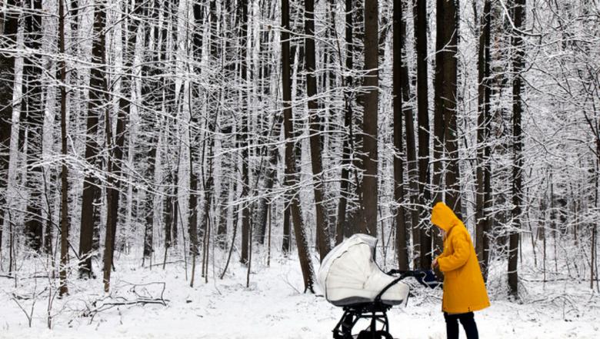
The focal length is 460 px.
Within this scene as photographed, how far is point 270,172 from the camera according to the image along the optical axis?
21453 mm

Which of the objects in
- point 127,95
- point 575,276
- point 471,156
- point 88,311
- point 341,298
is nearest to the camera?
point 341,298

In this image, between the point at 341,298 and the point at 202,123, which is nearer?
the point at 341,298

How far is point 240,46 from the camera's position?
51.6ft

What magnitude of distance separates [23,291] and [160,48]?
36.7 feet

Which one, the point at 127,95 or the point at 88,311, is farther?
the point at 127,95

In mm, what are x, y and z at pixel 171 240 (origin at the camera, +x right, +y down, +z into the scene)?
(-7670, 4261, 27750)

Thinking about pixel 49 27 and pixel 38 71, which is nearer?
pixel 49 27

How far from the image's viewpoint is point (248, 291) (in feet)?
44.1

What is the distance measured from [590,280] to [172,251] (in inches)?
700

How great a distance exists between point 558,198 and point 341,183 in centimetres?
1427

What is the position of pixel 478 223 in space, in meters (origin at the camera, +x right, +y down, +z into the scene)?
(5.00, 1.52, 12.96)

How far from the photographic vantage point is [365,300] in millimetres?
4812

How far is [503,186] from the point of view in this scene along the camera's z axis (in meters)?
16.5

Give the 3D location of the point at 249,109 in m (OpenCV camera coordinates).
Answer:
(-2.16, -2.56, 19.88)

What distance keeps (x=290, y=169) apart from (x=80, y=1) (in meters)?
6.50

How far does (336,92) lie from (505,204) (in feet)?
18.7

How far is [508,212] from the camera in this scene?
60.6ft

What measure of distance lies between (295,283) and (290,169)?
13.0 feet

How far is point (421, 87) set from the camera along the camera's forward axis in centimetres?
1241

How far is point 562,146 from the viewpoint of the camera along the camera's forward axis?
1404 cm

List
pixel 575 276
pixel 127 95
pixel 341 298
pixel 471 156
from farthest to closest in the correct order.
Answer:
pixel 575 276 → pixel 127 95 → pixel 471 156 → pixel 341 298

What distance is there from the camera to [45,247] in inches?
634
